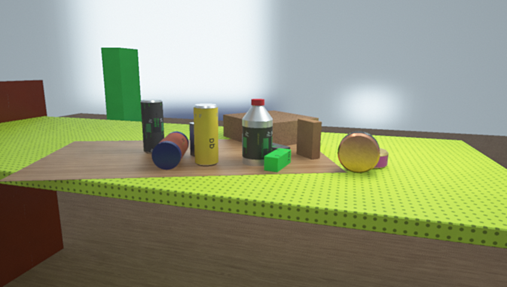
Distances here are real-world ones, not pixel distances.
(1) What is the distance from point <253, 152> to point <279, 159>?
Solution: about 6.7 centimetres
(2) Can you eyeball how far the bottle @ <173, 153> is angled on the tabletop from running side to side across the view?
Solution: about 87°
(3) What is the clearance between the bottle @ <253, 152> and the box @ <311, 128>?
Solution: about 9.3 centimetres
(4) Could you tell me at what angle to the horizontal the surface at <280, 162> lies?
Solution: about 90°
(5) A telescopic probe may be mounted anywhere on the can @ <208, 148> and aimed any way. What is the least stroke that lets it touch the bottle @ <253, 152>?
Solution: about 5.5 centimetres
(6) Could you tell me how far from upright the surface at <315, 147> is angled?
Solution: about 0°
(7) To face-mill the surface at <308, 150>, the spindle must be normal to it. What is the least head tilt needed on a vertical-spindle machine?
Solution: about 90°
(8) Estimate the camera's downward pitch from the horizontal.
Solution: about 13°
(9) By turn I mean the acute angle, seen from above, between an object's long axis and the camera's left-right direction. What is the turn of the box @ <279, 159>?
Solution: about 65°
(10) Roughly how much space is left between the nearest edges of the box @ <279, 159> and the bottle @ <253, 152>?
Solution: about 0.7 centimetres
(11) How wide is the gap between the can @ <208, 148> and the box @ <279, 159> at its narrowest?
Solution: about 11.1 centimetres
